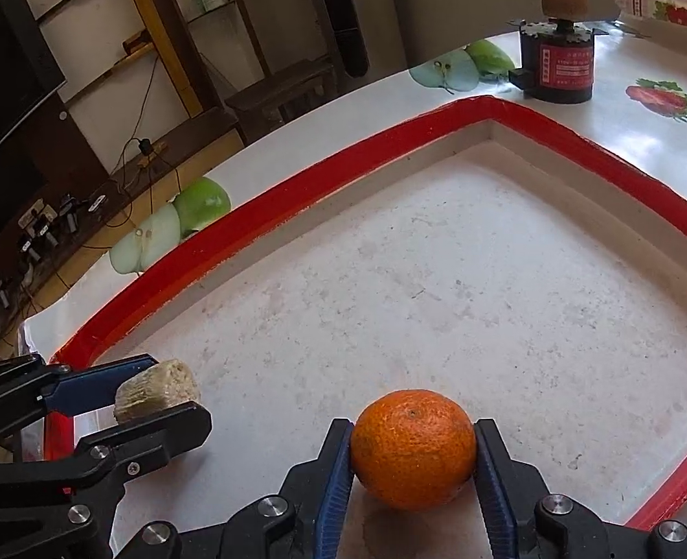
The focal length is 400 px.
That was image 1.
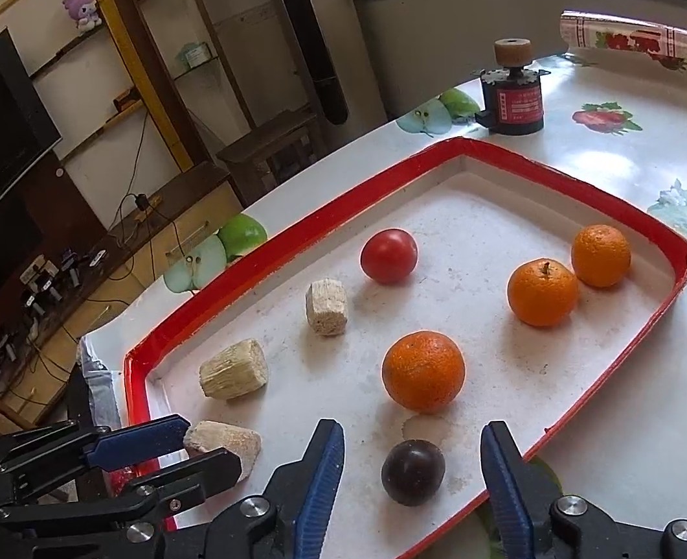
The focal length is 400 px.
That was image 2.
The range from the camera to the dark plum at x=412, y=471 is 0.14 m.
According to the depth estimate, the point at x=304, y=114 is 1.57 m from the camera.
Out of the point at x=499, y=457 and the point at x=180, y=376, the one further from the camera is the point at x=180, y=376.
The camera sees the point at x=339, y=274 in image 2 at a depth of 0.26 m.
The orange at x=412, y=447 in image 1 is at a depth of 0.09 m.
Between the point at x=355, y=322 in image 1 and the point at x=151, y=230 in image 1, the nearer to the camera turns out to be the point at x=355, y=322 in image 1.
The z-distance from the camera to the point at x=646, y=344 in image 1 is 0.12 m.
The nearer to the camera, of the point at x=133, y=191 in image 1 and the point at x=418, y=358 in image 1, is the point at x=418, y=358 in image 1.
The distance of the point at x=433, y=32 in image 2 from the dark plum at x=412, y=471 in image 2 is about 1.88 m.
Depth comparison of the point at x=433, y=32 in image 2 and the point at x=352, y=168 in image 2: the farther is the point at x=433, y=32 in image 2.
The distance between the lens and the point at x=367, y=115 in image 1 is 0.27 m.
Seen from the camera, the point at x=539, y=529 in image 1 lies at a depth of 0.06 m.
